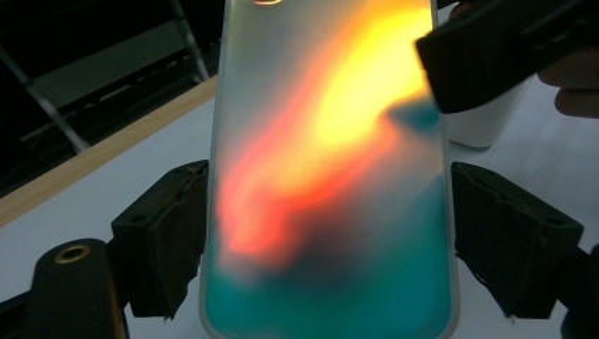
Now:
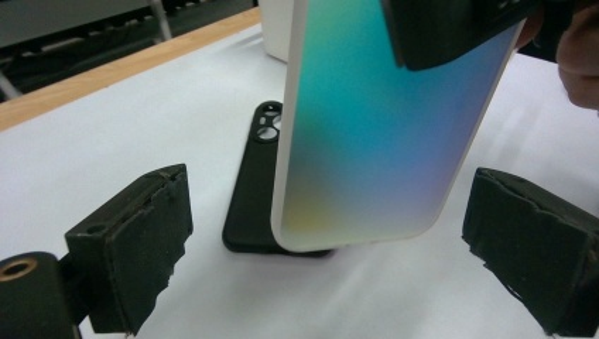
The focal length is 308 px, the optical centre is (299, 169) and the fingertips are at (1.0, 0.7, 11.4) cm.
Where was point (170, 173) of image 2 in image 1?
[179, 267]
